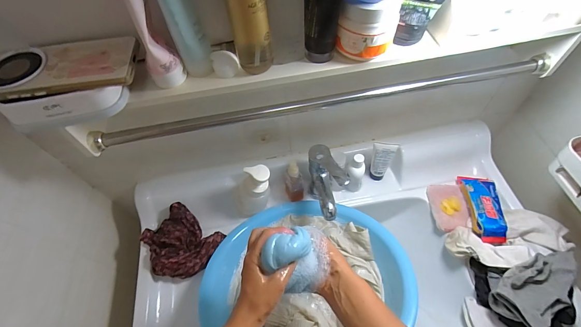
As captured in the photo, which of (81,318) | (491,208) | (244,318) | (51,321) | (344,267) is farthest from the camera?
(491,208)

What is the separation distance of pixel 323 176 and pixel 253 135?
0.544 feet

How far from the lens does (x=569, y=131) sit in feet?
1.882

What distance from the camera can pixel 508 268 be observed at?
21.28 inches

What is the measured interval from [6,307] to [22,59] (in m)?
0.350

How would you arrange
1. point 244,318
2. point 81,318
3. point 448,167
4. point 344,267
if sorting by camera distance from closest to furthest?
point 244,318, point 344,267, point 81,318, point 448,167

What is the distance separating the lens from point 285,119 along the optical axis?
0.589 metres

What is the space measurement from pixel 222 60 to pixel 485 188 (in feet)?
1.991

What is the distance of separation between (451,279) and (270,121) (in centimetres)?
50.0

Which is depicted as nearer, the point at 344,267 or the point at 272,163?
the point at 344,267

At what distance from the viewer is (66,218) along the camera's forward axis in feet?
1.813

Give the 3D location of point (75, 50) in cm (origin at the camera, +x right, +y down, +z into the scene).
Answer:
(-24.8, -13.0, 33.8)

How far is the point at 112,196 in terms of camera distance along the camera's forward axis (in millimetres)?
716

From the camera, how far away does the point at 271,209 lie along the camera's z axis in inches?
26.29

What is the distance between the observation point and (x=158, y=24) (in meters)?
0.352

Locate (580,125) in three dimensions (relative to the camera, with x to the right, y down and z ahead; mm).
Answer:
(544, -71, 550)

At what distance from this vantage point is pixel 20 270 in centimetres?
44.9

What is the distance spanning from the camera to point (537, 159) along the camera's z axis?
668 millimetres

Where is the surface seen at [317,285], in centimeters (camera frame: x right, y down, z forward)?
(3.7, 17.0, 40.9)

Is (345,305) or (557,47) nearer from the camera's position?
(345,305)

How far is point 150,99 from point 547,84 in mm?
758

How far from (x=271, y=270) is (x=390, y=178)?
45.3cm

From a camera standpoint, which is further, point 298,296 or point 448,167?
point 448,167
